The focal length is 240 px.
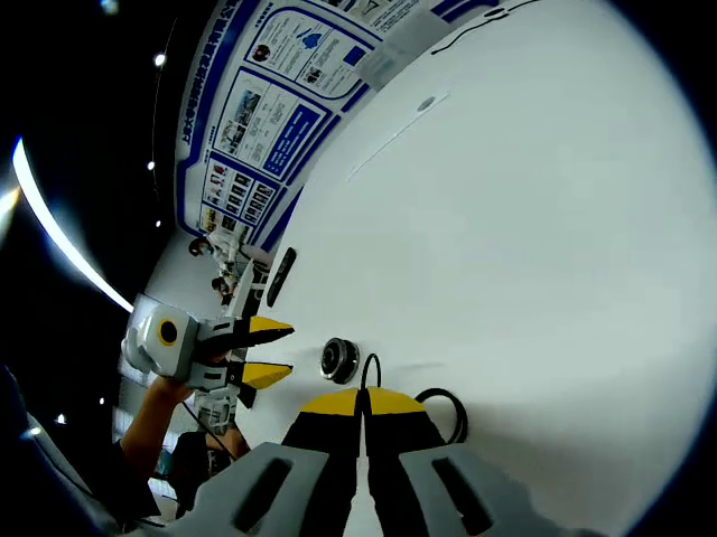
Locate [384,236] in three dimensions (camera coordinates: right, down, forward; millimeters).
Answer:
(24, -45, 257)

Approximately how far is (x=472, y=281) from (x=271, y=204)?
313.1cm

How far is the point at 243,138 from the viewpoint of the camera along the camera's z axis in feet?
6.45

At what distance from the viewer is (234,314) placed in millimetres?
1766

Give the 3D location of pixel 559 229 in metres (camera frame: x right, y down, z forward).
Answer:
(0.113, -0.027, 0.100)

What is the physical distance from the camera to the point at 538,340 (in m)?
0.09

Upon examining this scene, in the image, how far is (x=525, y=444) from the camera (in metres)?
0.07

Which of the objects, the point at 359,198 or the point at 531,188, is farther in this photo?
the point at 359,198

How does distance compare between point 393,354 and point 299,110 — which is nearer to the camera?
point 393,354

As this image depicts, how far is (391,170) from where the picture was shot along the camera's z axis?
317 mm

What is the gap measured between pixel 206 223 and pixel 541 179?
427.0 centimetres

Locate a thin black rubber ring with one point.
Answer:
[369,370]

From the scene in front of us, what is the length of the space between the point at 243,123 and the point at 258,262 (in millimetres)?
1474

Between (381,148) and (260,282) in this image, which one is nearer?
(381,148)

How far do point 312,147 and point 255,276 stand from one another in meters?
1.39

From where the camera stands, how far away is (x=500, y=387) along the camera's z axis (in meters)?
0.10

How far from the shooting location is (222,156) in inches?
84.97

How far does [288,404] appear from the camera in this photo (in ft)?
0.93
